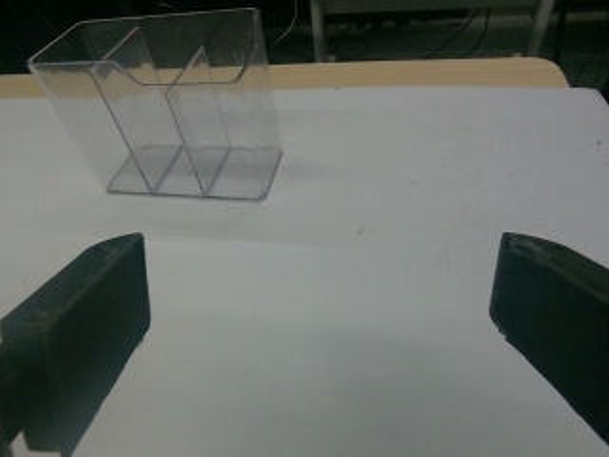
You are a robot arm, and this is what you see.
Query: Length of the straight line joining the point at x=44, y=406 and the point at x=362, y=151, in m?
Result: 0.263 m
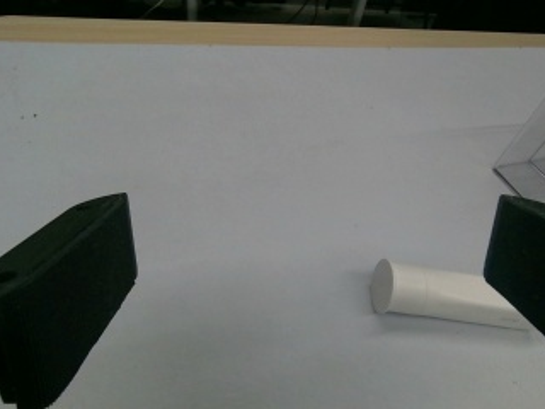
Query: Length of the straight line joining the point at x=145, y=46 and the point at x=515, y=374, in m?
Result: 0.368 m
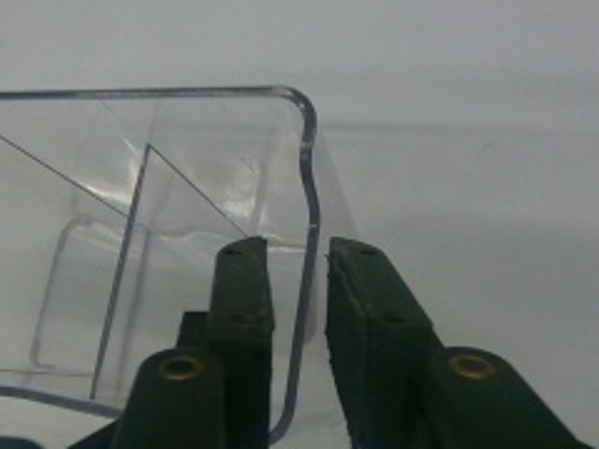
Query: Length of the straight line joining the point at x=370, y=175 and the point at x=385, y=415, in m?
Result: 0.122 m
